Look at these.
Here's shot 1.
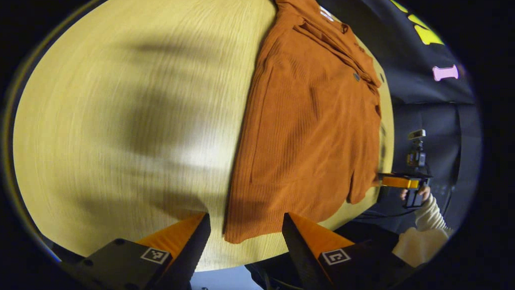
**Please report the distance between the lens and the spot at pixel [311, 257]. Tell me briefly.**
Somewhere near 6.9 cm.

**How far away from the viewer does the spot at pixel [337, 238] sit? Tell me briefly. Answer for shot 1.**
8.7 cm or so.

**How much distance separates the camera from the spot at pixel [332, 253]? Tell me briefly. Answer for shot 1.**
6.6 cm from the camera.

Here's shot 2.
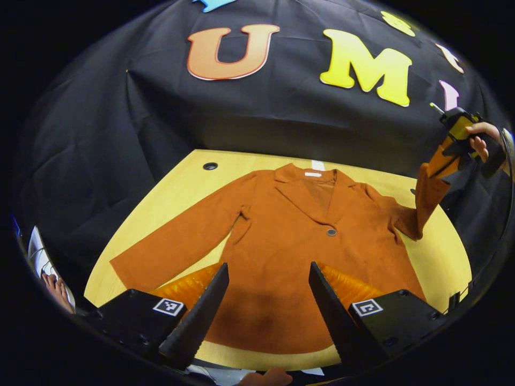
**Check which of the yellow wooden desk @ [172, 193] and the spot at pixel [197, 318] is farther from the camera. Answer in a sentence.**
The yellow wooden desk @ [172, 193] is the more distant one.

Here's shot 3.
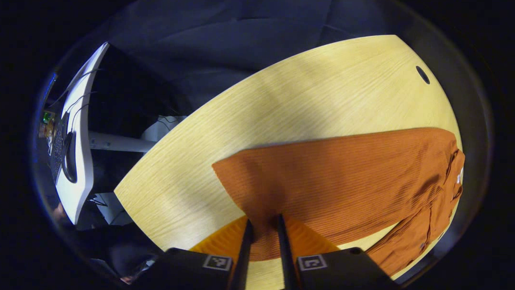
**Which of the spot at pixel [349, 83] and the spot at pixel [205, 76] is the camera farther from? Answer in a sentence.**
The spot at pixel [205, 76] is farther.

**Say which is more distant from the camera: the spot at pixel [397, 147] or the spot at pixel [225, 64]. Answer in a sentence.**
The spot at pixel [225, 64] lies farther out.

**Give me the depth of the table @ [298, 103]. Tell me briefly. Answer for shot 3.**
About 13.3 cm from the camera.

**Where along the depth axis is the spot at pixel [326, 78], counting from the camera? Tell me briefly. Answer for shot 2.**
39.1 cm or so.

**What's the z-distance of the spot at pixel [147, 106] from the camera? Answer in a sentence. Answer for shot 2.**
It's roughly 48.5 cm from the lens.

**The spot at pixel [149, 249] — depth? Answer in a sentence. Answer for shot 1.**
It's 5.8 cm away.

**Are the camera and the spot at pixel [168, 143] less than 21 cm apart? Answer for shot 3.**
Yes.

